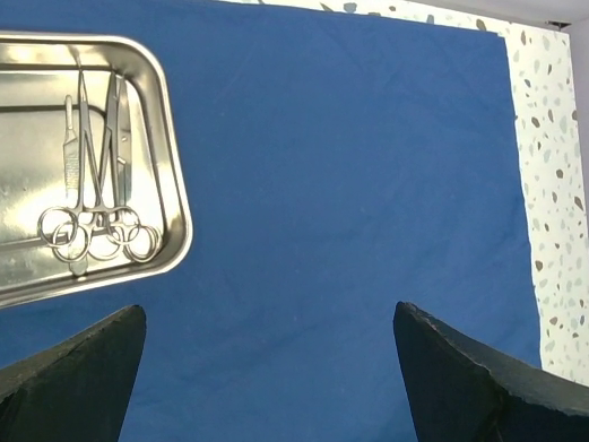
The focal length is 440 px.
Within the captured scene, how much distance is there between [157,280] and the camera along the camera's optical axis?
1.105 ft

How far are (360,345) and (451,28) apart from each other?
39.0 cm

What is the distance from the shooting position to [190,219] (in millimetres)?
309

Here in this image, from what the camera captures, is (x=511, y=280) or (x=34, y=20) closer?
(x=34, y=20)

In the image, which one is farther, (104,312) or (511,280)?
(511,280)

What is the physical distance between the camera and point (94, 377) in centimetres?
10.6

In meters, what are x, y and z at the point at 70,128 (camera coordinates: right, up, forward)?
(-0.159, 0.066, 0.313)

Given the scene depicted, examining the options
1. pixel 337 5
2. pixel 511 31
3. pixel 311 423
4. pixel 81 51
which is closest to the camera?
pixel 81 51

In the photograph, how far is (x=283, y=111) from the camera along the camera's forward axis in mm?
404

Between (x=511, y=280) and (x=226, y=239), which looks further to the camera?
(x=511, y=280)

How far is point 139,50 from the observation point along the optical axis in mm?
297

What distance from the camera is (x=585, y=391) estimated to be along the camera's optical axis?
0.075m

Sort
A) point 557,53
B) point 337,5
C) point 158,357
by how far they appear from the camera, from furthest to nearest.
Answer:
point 557,53
point 337,5
point 158,357

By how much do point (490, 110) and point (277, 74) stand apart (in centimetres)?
30.7

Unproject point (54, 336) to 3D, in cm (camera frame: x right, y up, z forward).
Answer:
(-16.5, -7.9, 29.8)

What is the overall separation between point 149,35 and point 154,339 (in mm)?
235

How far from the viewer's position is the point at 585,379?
66.8 centimetres

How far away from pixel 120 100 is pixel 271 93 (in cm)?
13.2

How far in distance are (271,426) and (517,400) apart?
34.7 cm

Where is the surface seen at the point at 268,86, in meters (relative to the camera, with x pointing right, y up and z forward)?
(-0.023, 0.120, 0.398)

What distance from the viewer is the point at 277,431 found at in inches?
14.95

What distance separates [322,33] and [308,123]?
9.4cm

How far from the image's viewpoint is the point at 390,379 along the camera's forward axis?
0.451 m
